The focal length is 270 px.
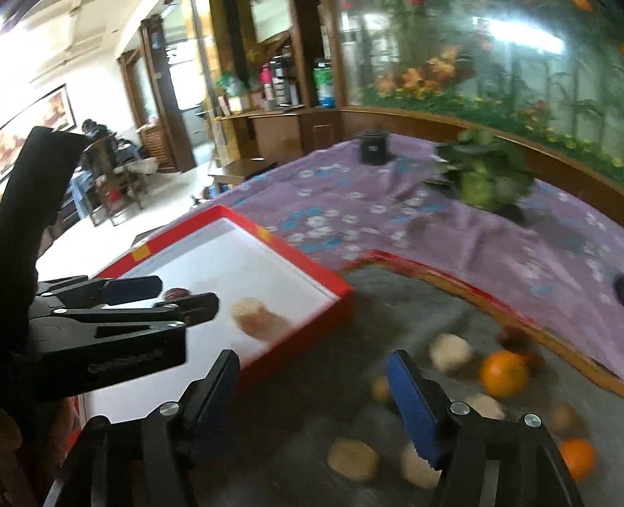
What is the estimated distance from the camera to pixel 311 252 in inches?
11.56

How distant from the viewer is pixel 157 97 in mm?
2726

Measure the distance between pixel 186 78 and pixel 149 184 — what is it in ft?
5.767

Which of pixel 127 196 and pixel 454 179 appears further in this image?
pixel 127 196

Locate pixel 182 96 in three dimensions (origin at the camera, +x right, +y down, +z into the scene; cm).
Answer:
(-201.2, -256.3, 338.4)

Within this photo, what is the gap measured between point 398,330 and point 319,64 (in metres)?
1.523

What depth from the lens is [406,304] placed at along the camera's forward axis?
0.212 meters

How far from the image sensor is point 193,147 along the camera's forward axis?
377.5cm

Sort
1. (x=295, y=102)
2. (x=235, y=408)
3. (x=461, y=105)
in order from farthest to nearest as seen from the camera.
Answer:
(x=295, y=102) → (x=461, y=105) → (x=235, y=408)

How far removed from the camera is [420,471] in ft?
0.328

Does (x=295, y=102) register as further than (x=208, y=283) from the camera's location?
Yes

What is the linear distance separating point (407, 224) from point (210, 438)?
0.997 feet

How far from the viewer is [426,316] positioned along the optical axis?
19.9 centimetres

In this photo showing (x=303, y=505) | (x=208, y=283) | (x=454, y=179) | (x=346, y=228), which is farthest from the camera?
(x=454, y=179)

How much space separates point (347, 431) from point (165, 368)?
0.377 feet

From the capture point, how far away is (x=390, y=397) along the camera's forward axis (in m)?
0.144

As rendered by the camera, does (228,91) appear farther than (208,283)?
Yes

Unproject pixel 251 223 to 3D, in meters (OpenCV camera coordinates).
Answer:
(-0.070, -0.036, 0.307)

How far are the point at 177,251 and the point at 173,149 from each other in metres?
3.651

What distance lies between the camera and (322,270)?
0.720 ft

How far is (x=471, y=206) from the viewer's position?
1.077 feet

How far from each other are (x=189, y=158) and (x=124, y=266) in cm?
370.8

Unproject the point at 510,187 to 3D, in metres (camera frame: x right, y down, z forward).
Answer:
(0.246, -0.092, 0.262)
